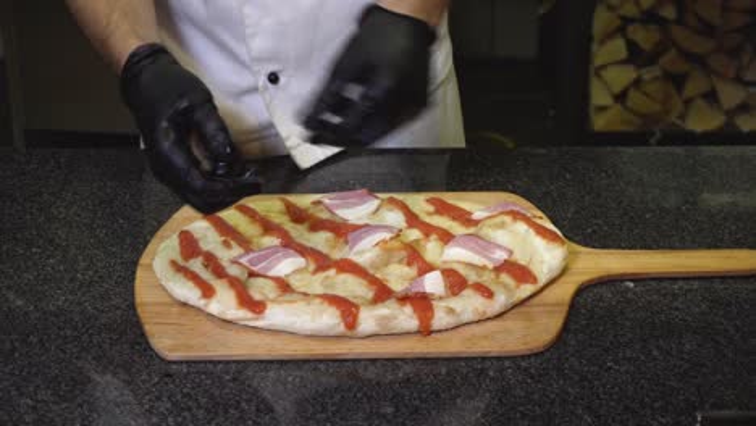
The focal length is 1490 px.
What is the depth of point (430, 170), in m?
1.613
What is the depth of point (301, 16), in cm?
160.9
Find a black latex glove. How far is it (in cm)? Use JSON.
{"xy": [183, 131], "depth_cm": 139.3}
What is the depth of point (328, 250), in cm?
141.3
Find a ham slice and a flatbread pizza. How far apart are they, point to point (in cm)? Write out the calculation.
Ham slice: pixel (475, 252), depth ≈ 137.8 cm
Flatbread pizza: pixel (361, 262), depth ≈ 137.9 cm
Difference across the image ≈ 10.6 cm
Depth difference = 137.9 - 137.8 = 0.1 cm
Straight-line distance = √(difference across the image² + depth difference²) = √(10.6² + 0.1²) = 10.6 cm
